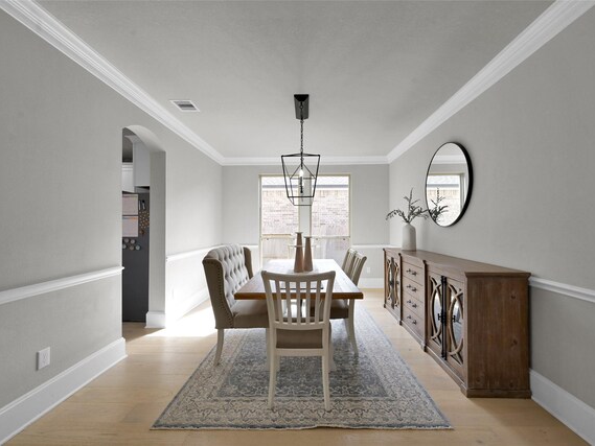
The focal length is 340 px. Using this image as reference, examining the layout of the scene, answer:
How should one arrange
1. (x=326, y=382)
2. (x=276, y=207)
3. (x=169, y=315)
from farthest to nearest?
(x=276, y=207) > (x=169, y=315) > (x=326, y=382)

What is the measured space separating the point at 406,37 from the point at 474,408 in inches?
98.0

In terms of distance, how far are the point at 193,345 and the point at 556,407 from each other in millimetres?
2891

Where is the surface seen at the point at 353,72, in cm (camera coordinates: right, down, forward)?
(47, -125, 284)

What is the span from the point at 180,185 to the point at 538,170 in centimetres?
377

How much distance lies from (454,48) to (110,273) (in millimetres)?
3211

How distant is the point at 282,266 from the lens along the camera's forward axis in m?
3.53

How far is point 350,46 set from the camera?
2.44m

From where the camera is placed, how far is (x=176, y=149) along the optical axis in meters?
4.28

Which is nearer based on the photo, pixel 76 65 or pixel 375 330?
pixel 76 65

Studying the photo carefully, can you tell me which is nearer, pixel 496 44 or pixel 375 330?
pixel 496 44

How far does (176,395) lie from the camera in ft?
7.75

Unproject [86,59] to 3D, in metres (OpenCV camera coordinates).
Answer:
(-1.56, -1.22, 2.55)

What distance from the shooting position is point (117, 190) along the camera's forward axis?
3.03m

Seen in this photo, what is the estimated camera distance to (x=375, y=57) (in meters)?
2.61

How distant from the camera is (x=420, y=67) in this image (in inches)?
109

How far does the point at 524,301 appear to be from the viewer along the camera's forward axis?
7.57ft

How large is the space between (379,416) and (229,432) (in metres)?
0.89

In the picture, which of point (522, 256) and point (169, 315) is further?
point (169, 315)

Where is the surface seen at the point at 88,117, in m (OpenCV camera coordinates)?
(-1.60, -0.81, 2.63)

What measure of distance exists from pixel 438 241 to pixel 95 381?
11.7 feet

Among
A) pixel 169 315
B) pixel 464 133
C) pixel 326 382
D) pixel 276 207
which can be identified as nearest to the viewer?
pixel 326 382

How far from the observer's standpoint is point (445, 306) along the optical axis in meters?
2.74
